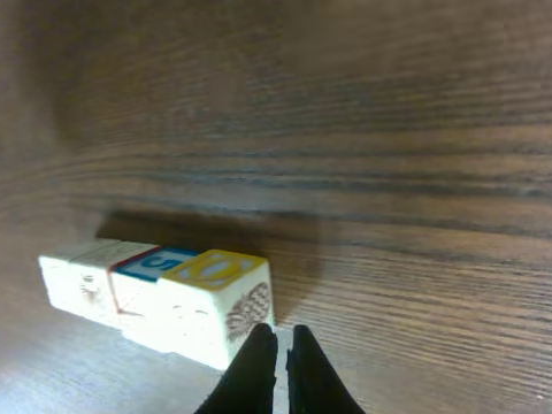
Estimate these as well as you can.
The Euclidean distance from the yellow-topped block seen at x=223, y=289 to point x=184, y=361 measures 9.3cm.
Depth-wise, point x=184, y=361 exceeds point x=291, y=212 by 6.0cm.
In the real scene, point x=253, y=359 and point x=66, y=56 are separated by 18.5cm, point to point.
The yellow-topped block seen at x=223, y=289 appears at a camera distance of 12.3cm.
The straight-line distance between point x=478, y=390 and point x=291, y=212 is 8.0cm.
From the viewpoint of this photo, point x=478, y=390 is 11.1cm away.
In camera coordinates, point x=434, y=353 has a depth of 11.6cm.
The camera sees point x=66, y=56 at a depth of 18.7cm.
